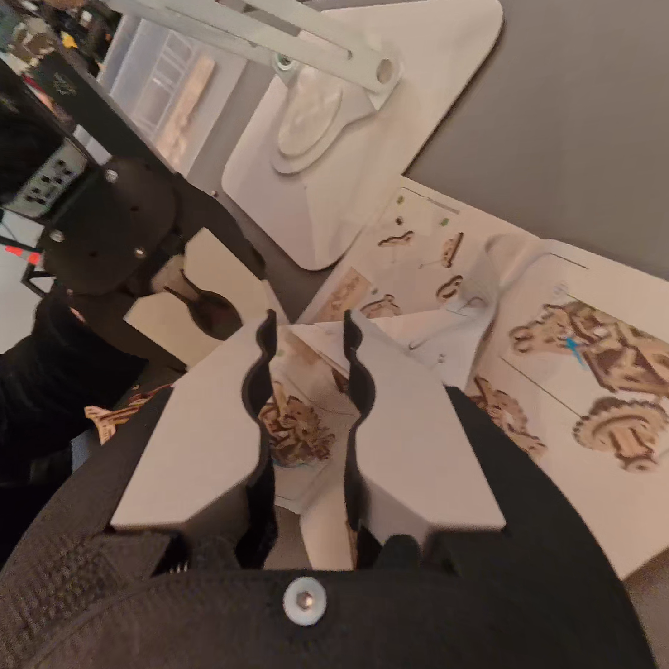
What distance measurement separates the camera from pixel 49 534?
56mm

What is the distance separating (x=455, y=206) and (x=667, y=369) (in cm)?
10.5

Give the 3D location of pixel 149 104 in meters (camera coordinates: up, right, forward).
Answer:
(0.243, -0.199, 0.386)

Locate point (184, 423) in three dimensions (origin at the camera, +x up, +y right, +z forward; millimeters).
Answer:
(-20, -34, 79)

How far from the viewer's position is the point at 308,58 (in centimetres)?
18.7

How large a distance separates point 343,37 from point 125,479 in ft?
0.716

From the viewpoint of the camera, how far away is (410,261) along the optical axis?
0.616ft

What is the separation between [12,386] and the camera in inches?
13.71

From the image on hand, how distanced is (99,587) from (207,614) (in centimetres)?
1.9

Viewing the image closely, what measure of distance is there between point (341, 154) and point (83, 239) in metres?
0.163

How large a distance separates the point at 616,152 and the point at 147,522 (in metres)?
0.185

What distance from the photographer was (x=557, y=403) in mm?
128

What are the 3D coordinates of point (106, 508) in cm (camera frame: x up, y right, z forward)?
(-3.1, -4.1, 6.1)

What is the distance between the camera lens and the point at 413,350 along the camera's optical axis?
16.9 centimetres

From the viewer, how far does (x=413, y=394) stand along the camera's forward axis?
9.2 centimetres

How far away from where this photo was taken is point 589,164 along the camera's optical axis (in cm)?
14.7

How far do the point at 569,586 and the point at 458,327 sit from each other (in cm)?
11.2

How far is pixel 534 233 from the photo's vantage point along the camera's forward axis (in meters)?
0.152
